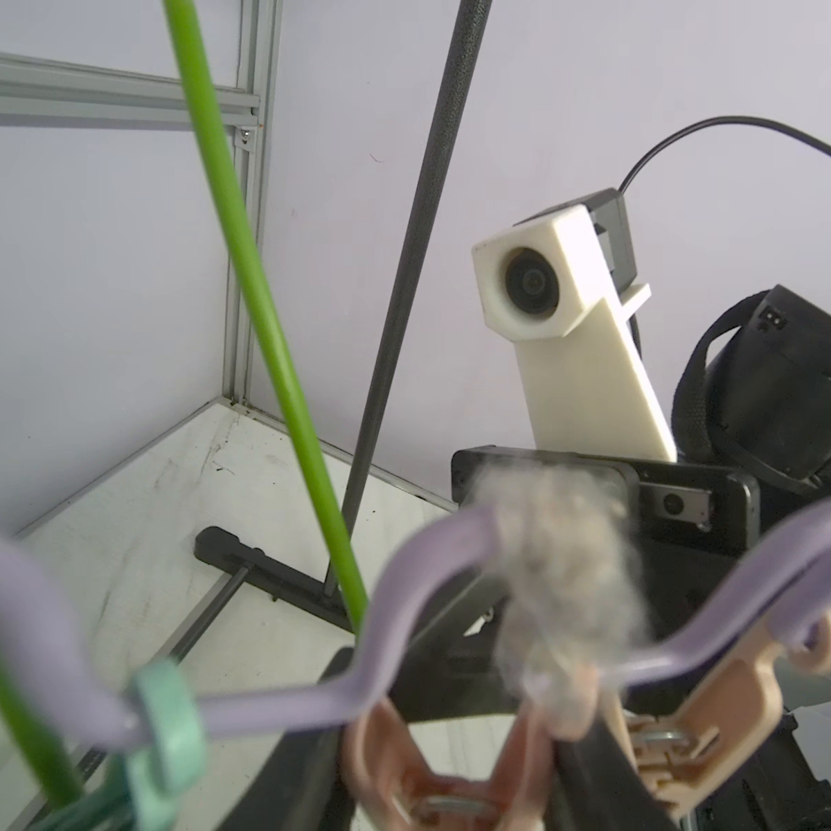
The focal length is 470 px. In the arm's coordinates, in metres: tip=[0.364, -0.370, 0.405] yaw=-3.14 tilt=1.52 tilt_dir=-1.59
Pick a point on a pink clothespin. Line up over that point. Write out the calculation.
Pink clothespin: at (374, 747)
Going straight down, the gripper lands at: (433, 715)
Gap right in the picture ≈ -0.015 m
Gap up in the picture ≈ -0.017 m
Picture right, in the arm's axes = (cos(yaw), sin(yaw)) = (cos(-3.14), sin(-3.14)) = (-1.000, -0.002)
Picture up, in the arm's axes = (-sin(yaw), cos(yaw)) = (0.002, -1.000)
Move = gap right × picture right + gap up × picture up = -0.015 × (-1.000, -0.002) + (-0.017) × (0.002, -1.000) = (0.015, 0.017) m
New position = tip + move = (0.364, -0.370) + (0.015, 0.017) = (0.379, -0.353) m
Length of the move = √(0.015² + 0.017²) = 0.023 m
Lined up already (within 0.02 m)? 0.023 ≥ 0.02, so no
